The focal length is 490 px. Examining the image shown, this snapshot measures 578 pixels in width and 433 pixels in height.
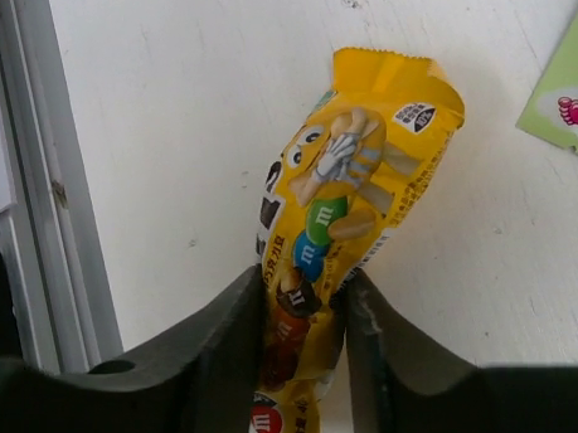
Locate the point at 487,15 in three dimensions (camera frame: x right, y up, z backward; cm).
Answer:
(6.1, 6.2, -14.7)

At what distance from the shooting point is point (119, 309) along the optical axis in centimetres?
21.0

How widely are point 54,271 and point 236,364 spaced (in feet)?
0.541

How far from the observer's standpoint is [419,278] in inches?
5.96

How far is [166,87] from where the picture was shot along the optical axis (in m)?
0.205

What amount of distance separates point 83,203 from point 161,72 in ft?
0.223

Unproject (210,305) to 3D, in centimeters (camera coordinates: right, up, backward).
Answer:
(-1.7, -2.0, -11.2)

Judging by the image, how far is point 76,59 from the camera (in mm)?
231

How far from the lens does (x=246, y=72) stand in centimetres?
18.7

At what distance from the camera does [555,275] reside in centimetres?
13.3

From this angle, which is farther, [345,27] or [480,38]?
[345,27]

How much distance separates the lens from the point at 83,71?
22.8cm

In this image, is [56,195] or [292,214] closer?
[292,214]

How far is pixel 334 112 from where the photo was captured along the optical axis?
0.119 meters

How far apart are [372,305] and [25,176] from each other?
20.4 centimetres

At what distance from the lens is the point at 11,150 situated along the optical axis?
248 mm

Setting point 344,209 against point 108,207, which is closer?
point 344,209

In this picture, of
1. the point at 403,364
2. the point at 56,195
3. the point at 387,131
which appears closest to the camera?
the point at 403,364

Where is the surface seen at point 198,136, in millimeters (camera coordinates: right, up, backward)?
(-35, 31, -195)

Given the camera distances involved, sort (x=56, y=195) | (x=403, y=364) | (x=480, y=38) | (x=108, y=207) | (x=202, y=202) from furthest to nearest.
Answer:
(x=56, y=195) > (x=108, y=207) > (x=202, y=202) > (x=480, y=38) > (x=403, y=364)

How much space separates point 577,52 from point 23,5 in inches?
10.05

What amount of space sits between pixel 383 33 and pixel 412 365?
12.2 cm

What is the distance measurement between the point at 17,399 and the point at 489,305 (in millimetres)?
131
